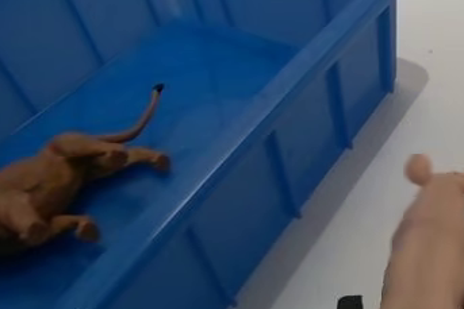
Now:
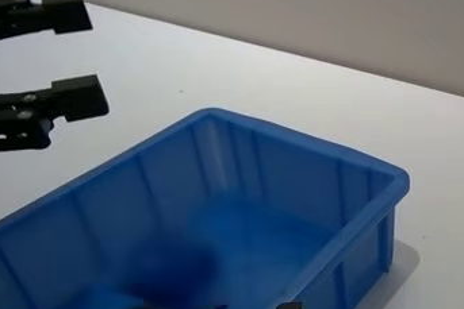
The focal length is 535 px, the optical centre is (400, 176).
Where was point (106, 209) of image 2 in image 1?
[14, 31]
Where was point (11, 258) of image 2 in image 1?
out of view
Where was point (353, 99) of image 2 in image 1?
out of view
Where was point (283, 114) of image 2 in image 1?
out of view
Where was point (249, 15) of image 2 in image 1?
out of view
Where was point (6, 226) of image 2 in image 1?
out of view
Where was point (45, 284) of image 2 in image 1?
out of view
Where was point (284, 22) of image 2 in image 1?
out of view
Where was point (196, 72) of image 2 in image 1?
out of view
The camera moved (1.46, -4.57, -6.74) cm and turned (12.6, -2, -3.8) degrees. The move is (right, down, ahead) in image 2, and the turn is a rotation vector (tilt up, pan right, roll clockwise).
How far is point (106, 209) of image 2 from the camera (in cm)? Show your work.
Same point in image 1: (14, 31)
Lens distortion: too large to triangulate
Depth by eye ≈ 33.6 cm
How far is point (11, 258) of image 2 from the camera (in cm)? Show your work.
Same point in image 1: out of view, so can't triangulate
Depth by eye ≈ 29.3 cm
